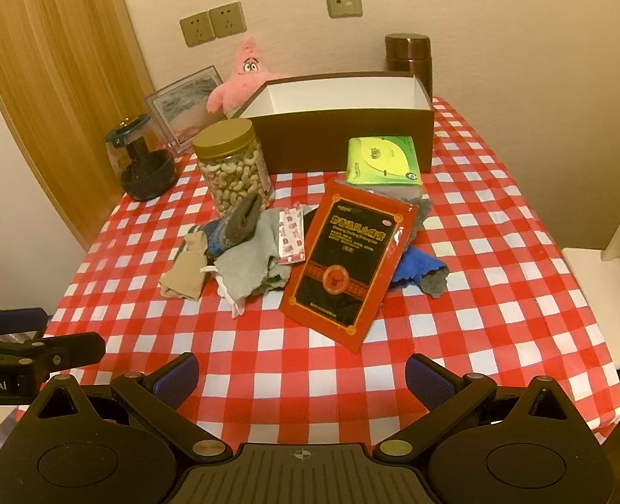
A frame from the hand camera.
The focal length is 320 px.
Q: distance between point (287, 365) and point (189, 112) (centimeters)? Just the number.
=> 67.6
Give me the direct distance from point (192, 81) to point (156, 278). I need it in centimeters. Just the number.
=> 54.9
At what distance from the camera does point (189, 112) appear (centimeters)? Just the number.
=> 70.9
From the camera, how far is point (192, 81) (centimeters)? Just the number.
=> 69.6
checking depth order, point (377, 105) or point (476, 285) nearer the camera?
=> point (476, 285)
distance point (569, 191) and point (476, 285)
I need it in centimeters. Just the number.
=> 107.4
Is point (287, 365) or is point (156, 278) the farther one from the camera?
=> point (156, 278)
